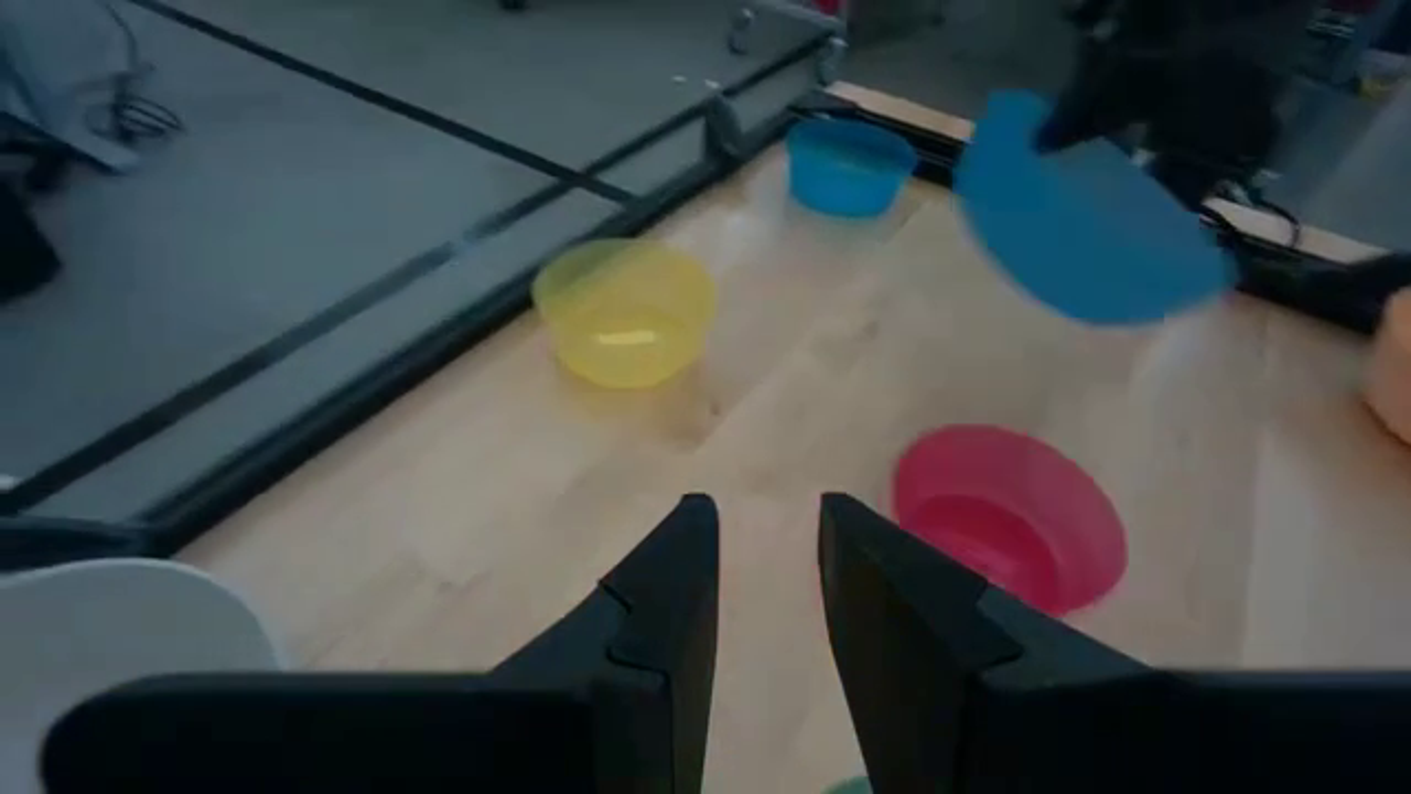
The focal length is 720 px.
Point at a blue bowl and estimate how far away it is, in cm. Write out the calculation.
Pixel: (849, 175)
Edge pixels: (789, 162), (910, 176)
Size in pixels = sqrt((910 - 789)^2 + (176 - 162)^2) = 122 px
Actual size: about 11.0 cm
Distance from the camera = focal length * actual size / size in pixels = 720 * 11.0 / 122 = 64.9 cm
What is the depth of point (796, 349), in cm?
51.8
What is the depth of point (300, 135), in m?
2.250
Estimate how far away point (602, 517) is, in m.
0.398
